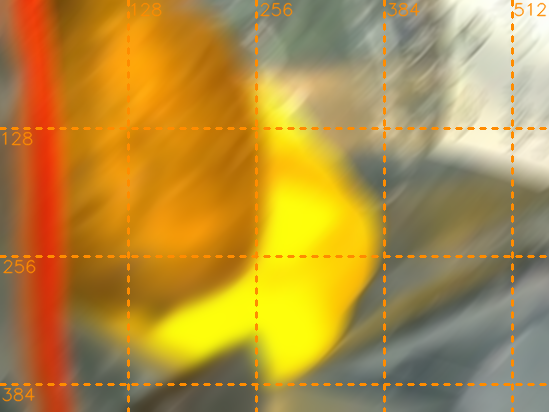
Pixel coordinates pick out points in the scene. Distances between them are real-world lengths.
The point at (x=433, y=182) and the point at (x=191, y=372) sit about 8.5 cm from each other.
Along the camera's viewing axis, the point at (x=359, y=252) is 21.2 cm out.
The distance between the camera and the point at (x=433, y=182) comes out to 19.1 cm.
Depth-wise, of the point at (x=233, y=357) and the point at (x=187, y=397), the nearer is the point at (x=187, y=397).
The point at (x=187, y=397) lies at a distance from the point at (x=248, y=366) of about 2.6 cm.
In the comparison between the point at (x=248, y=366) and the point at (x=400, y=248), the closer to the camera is the point at (x=248, y=366).
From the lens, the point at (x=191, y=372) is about 13.0 cm away.
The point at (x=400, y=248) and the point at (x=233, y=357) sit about 8.1 cm from each other.
